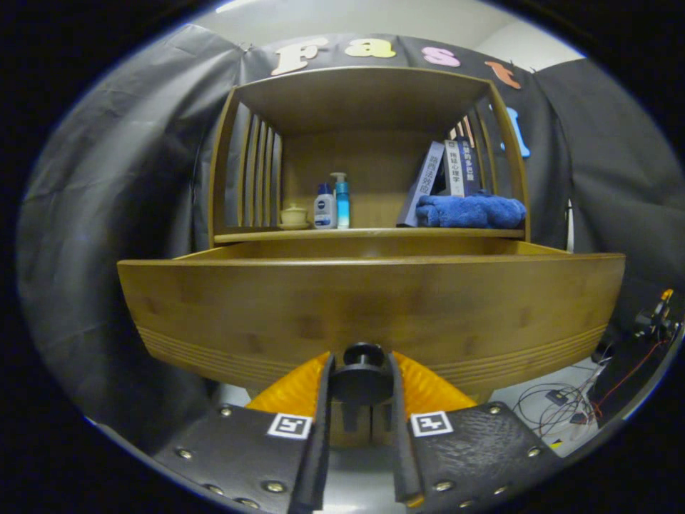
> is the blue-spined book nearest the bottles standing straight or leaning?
it's leaning to the right against the other books.
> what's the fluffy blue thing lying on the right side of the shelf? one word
towel
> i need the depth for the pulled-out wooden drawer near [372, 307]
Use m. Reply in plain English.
The depth of the pulled-out wooden drawer near [372, 307] is 0.144m.
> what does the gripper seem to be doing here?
it seems to be opening or closing a wooden drawer by its round black knob.
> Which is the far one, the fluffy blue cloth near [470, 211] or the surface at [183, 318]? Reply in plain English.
Checking the fluffy blue cloth near [470, 211] against the surface at [183, 318], the farther from the camera turns out to be the fluffy blue cloth near [470, 211].
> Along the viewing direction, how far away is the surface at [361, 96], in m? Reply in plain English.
The estimated depth of the surface at [361, 96] from the camera is 0.425m.
